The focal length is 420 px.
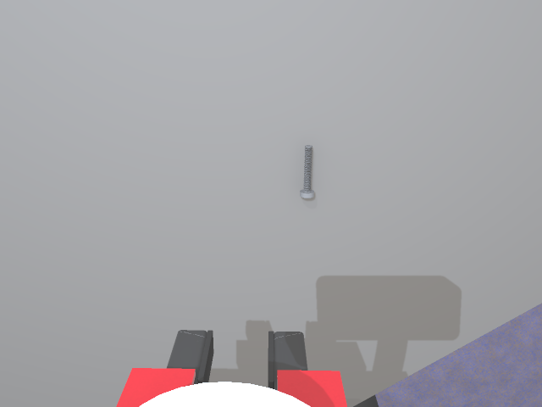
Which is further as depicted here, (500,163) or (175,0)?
(500,163)

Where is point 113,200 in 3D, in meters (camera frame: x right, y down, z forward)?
(-0.107, -0.002, 0.282)

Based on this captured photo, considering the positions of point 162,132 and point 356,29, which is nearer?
point 356,29

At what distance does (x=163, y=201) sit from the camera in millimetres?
282

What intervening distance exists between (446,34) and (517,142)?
8.4cm

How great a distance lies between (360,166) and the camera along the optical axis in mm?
273

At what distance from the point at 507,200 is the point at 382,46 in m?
0.13

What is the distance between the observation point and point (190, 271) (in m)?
0.30

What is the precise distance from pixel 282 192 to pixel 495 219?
5.78 inches

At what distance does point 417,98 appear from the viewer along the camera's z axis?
0.849 feet

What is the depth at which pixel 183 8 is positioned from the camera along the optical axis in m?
0.24

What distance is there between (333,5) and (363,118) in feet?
0.22

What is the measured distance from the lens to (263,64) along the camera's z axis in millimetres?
253

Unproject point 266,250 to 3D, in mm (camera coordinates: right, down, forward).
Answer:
(-3, 33, 294)

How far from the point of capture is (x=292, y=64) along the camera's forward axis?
25.2cm

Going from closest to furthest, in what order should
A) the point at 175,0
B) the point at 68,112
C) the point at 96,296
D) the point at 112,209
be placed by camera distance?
the point at 175,0 < the point at 68,112 < the point at 112,209 < the point at 96,296

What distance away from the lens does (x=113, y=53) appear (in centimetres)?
25.1
